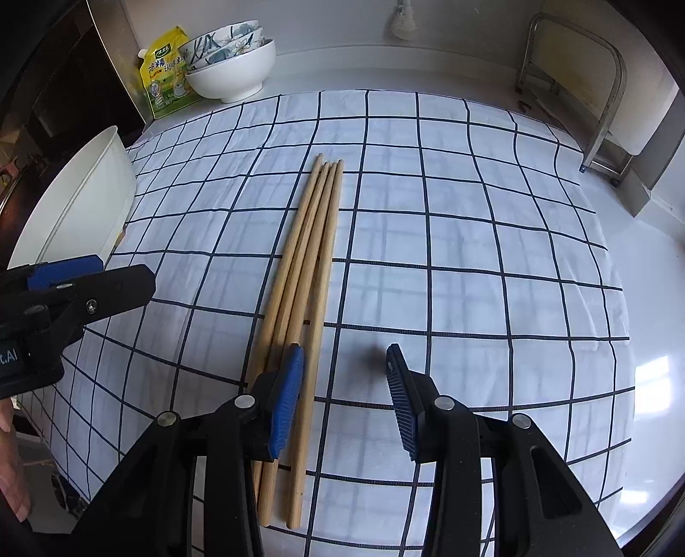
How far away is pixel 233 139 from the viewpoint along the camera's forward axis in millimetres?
224

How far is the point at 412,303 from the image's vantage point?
13.9 cm

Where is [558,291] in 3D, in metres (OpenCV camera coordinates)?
(0.139, -0.001, 0.129)

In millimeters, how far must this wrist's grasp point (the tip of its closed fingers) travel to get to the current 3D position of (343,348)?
9

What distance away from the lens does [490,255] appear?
0.145m

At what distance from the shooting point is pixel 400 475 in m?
0.102

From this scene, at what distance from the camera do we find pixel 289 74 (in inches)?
12.50

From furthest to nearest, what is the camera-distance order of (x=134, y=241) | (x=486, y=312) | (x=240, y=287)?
1. (x=134, y=241)
2. (x=240, y=287)
3. (x=486, y=312)

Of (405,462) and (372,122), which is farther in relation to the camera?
(372,122)

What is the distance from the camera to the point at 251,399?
7.7 cm

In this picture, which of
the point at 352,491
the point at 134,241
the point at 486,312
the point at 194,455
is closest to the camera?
the point at 194,455

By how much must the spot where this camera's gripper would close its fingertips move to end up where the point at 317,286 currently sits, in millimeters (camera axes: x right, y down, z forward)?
(-16, -40, 15)

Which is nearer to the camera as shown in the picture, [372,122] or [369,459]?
[369,459]

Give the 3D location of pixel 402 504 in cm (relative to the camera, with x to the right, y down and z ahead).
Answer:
(2.8, 10.3, 9.5)

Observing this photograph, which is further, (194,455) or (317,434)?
(317,434)

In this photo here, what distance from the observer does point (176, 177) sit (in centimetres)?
21.5

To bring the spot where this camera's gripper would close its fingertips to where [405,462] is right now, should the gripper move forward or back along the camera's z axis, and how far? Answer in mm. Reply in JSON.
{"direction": "back", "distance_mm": 24}

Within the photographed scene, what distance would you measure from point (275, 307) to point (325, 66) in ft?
1.336

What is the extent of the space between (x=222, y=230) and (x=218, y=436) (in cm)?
15.1

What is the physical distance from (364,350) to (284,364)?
44 mm

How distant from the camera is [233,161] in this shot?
0.688 ft

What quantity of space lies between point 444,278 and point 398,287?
0.092 feet

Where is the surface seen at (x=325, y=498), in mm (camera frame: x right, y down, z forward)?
(-9, 101, 100)

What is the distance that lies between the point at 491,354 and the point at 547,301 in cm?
5.5

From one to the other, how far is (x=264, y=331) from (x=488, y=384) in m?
0.121

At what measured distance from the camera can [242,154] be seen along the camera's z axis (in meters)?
0.213

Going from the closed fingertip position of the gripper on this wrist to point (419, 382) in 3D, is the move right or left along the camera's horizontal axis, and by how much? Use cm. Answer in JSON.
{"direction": "right", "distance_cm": 2.6}
